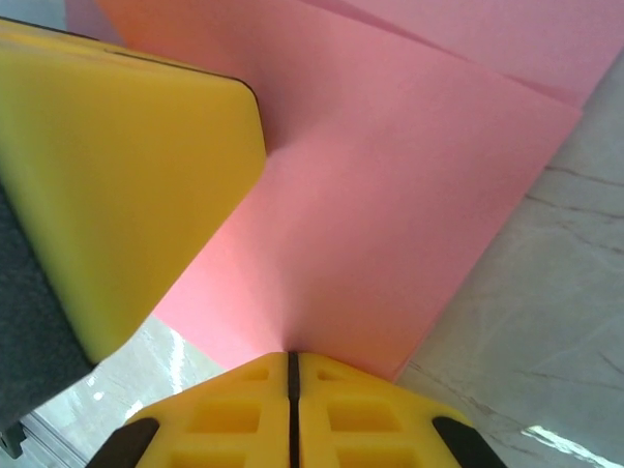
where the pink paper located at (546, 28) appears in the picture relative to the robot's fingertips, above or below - above
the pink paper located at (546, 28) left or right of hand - right
